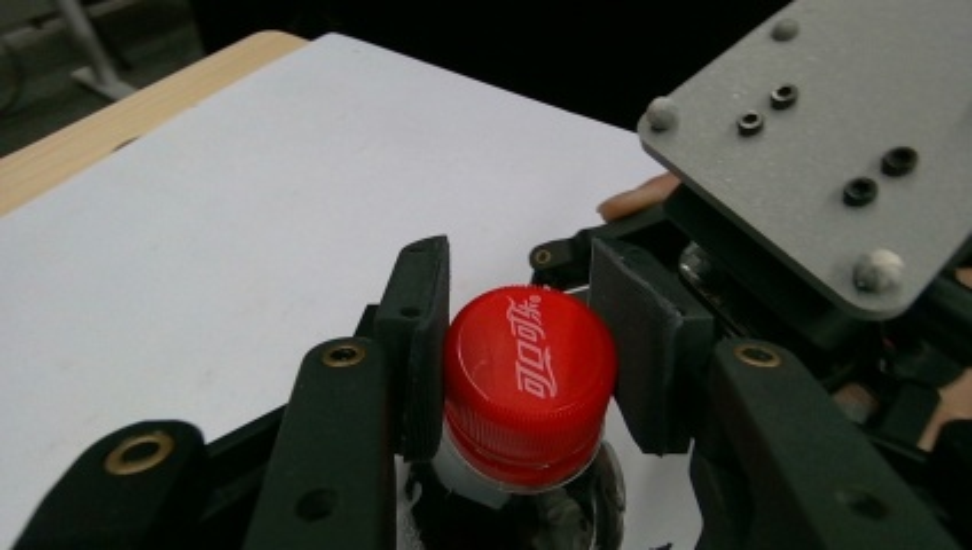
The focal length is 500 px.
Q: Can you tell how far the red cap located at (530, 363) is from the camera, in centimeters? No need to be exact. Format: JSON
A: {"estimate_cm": 9}
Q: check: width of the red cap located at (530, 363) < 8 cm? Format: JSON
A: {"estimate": true}
